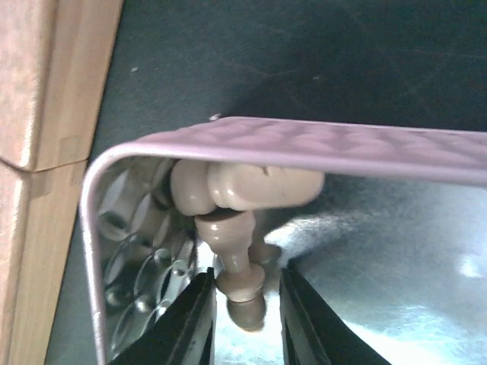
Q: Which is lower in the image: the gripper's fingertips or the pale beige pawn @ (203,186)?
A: The gripper's fingertips.
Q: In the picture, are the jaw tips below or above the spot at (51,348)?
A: Above.
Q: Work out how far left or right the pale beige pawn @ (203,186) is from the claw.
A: 0.012 m to the left.
